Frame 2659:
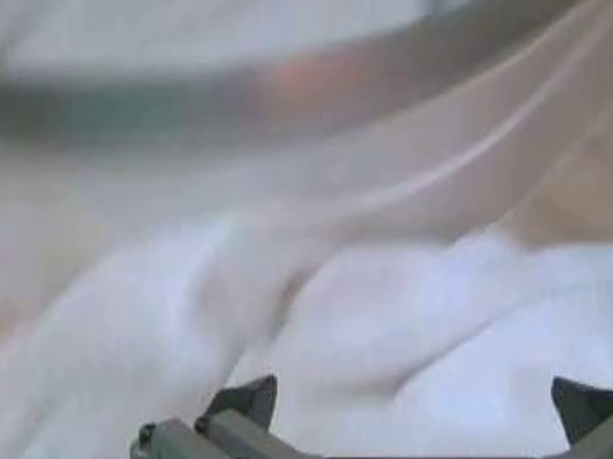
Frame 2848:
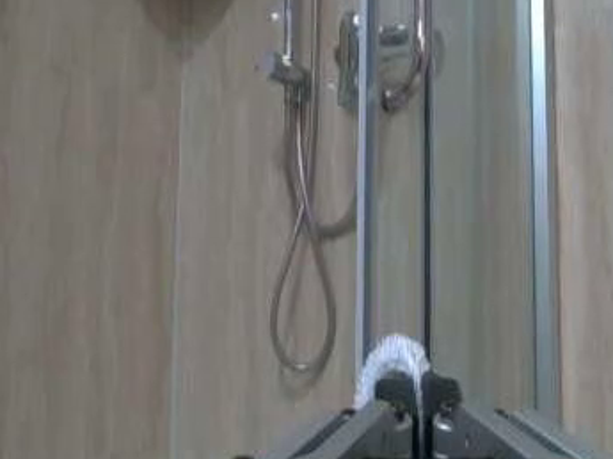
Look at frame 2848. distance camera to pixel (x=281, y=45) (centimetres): 120.0
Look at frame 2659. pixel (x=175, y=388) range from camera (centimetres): 43.9
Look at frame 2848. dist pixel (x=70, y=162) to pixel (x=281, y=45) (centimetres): 46.4
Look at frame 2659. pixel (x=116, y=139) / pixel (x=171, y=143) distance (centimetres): 3.8
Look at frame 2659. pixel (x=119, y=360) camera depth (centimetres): 46.4
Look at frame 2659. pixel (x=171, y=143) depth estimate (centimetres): 43.8
